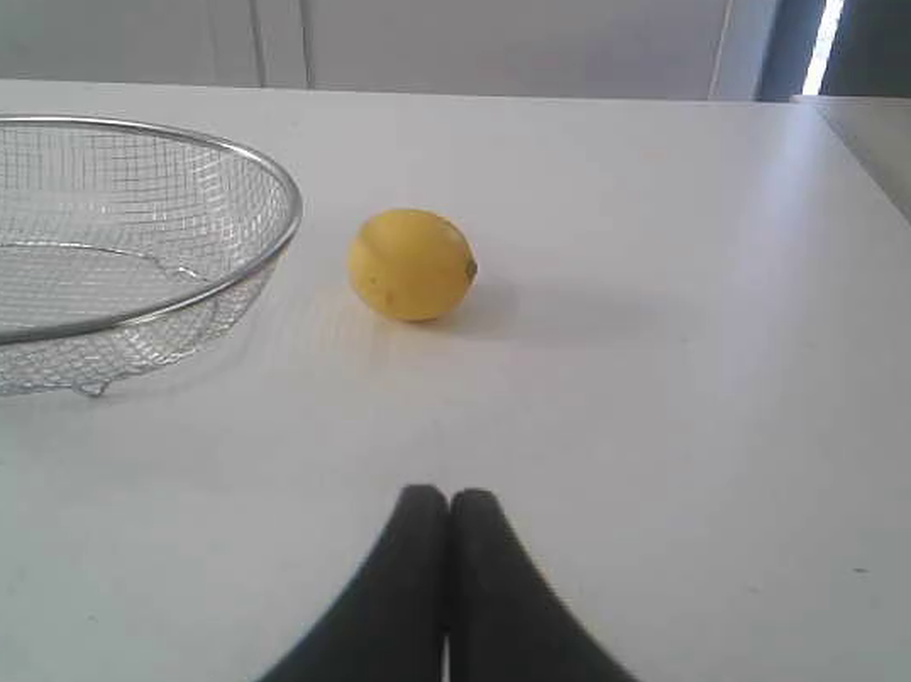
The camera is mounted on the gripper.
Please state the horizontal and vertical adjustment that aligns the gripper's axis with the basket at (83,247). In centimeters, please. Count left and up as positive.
21, -5
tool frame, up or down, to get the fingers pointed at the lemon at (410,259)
down
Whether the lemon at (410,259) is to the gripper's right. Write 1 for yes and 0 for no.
0
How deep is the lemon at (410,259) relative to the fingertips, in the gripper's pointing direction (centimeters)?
30
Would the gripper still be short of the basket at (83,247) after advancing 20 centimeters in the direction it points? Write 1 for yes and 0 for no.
1
